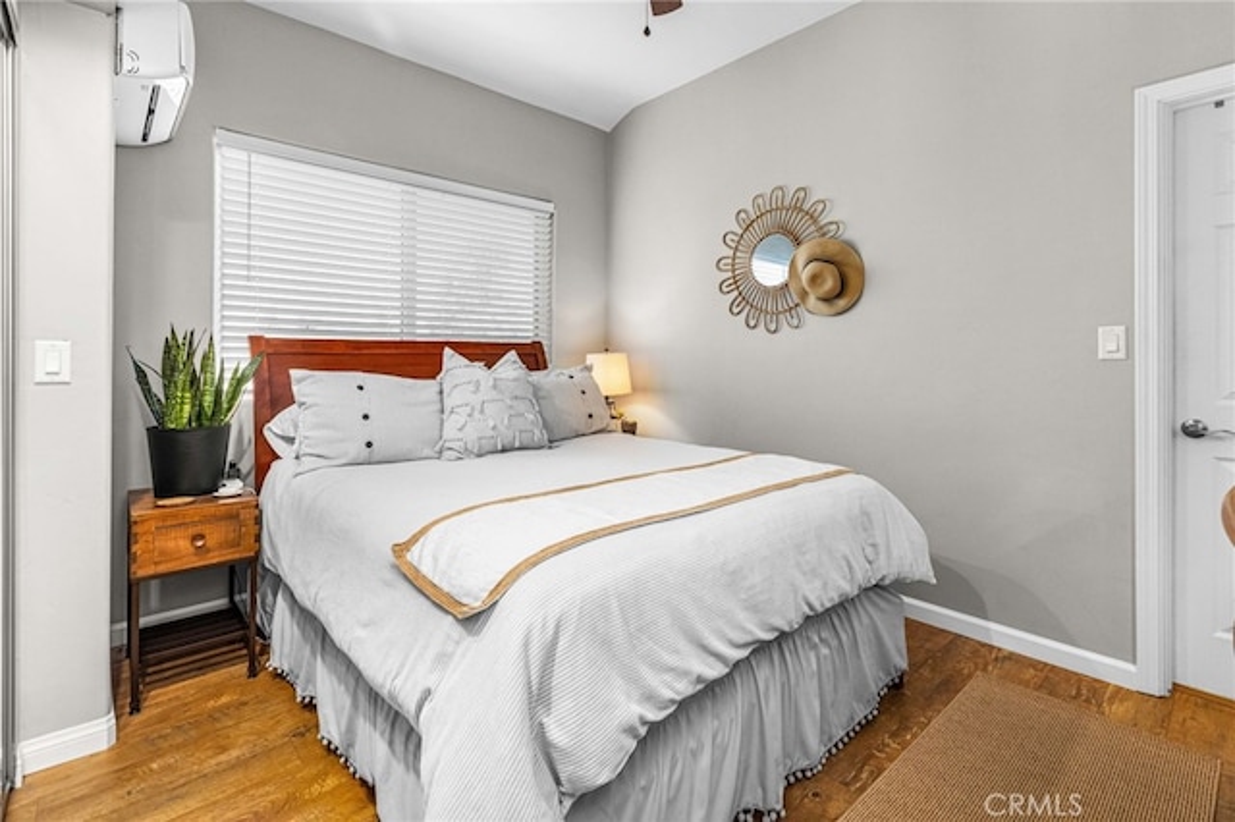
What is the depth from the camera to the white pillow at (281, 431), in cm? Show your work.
Opposite edges: (291, 403), (285, 459)
Real span across the line of sight ≈ 23.2 cm
Apparent span = √((291 − 285)² + (459 − 403)²) = 56 px
Focal length ≈ 620 px
Depth = focal length × real span ÷ apparent span = 620 × 23.2 ÷ 56 = 256.9 cm
